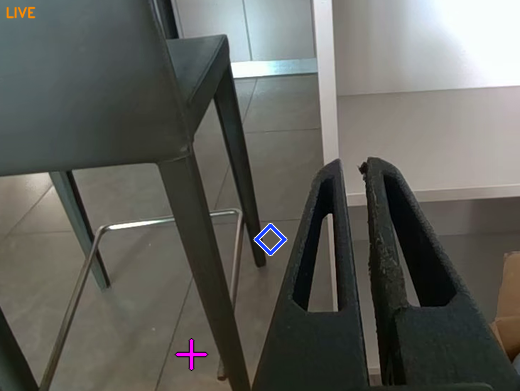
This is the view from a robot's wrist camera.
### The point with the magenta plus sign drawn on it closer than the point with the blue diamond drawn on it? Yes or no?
Yes

